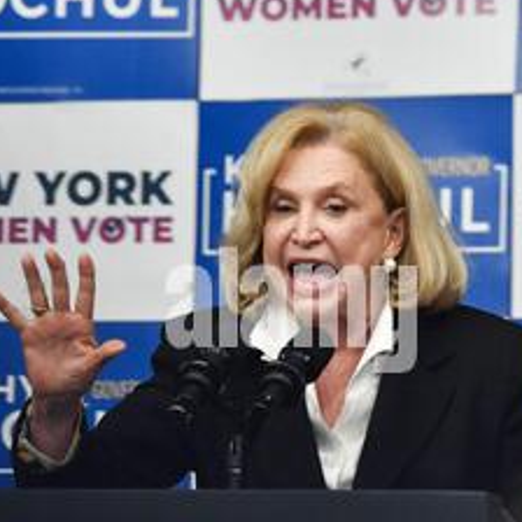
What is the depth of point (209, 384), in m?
4.247
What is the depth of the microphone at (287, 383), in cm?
430.8
